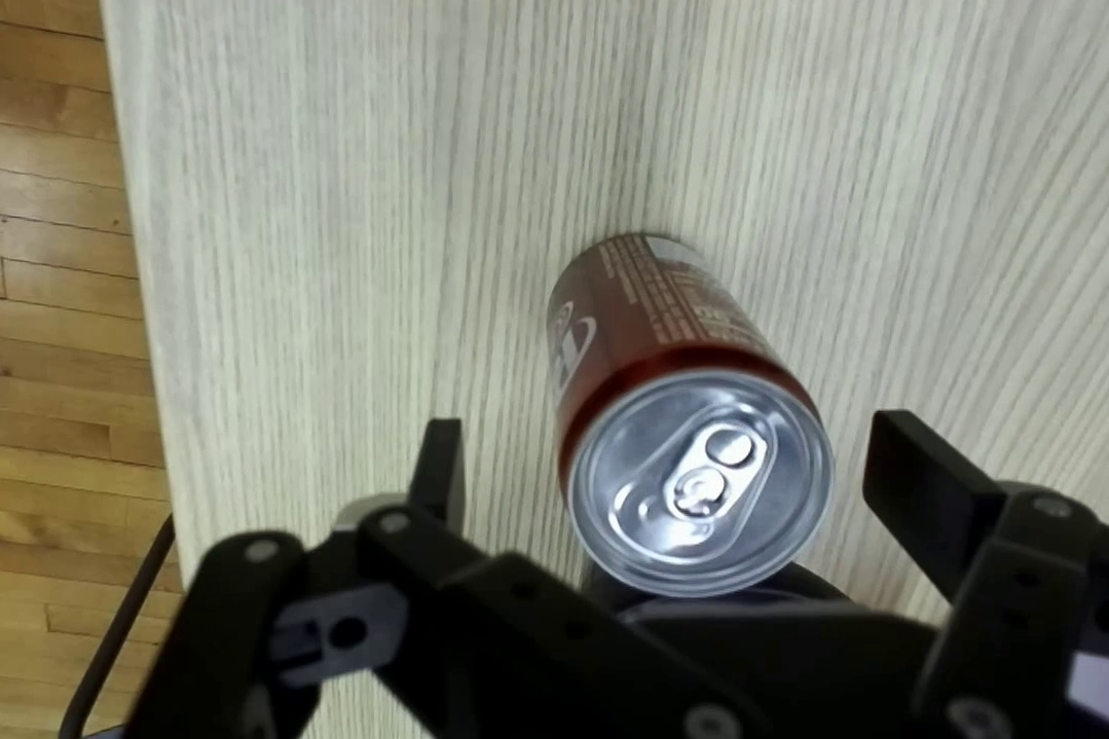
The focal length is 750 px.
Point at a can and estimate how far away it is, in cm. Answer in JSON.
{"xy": [694, 442], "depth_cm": 14.8}
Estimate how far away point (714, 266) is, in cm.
24.2
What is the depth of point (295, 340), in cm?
25.3
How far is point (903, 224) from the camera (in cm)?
23.6
